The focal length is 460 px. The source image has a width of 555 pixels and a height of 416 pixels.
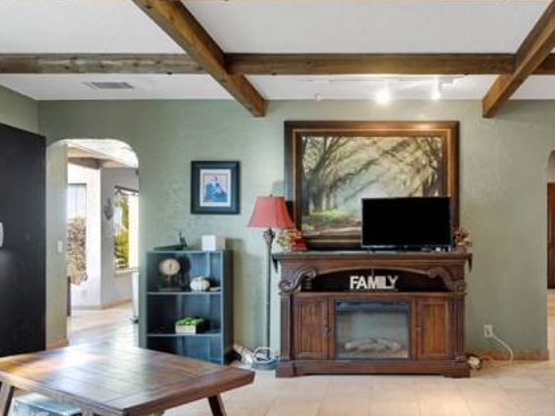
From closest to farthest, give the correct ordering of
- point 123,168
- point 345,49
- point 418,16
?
point 418,16, point 345,49, point 123,168

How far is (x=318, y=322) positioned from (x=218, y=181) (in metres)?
1.81

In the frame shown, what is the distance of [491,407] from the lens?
9.72 ft

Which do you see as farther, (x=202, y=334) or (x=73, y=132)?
(x=73, y=132)

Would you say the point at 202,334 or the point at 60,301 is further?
the point at 60,301

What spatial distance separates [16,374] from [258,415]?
4.75 ft

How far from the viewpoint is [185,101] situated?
16.9 feet

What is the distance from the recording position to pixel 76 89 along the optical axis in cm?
510

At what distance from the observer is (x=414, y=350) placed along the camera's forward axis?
388cm

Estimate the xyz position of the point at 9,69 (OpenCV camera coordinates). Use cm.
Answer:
(-204, -107, 434)

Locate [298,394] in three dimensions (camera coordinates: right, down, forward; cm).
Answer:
(18, 150, 360)

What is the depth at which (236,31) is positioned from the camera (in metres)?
3.45

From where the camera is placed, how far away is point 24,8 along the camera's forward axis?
3.43m

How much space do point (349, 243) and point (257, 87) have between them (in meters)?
1.72

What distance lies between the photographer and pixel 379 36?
3.33m

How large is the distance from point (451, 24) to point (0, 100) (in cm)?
422

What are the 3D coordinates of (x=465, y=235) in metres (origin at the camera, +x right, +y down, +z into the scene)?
(1.79, 0.26, 4.09)

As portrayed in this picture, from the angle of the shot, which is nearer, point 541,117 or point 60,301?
point 541,117

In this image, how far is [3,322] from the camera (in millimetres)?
4008

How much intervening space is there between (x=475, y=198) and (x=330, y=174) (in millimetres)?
1490

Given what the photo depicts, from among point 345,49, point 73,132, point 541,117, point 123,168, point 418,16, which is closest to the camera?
point 418,16

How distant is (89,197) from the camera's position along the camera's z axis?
898 cm

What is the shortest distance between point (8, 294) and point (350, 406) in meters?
2.81
